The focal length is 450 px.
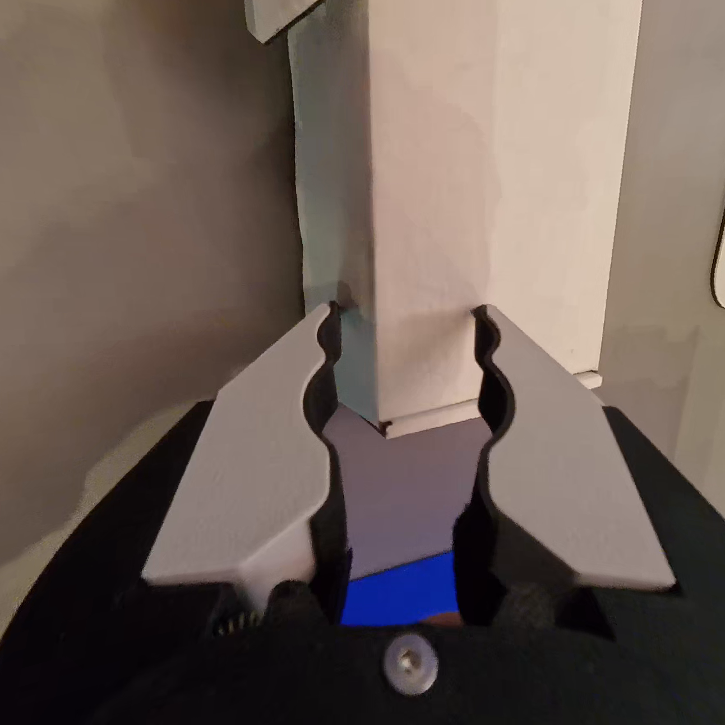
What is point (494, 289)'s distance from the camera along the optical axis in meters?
0.149

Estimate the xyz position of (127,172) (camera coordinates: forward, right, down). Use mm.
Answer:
(151, -73, -61)

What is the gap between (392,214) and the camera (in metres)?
0.128

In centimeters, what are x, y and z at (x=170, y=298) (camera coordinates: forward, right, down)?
(16.5, -6.6, -2.3)

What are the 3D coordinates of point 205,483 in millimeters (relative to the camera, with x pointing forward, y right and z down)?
(79, -25, 20)

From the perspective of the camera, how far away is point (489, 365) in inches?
4.01

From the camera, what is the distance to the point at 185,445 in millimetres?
87

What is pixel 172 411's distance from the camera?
0.176 meters

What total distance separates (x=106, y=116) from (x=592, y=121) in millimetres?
158

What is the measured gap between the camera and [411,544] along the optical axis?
9.33 inches

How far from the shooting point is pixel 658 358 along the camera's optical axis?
0.276 metres

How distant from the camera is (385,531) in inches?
8.99

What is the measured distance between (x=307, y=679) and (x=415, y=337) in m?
0.103

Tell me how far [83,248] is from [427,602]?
0.196 meters

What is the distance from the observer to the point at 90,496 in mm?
174
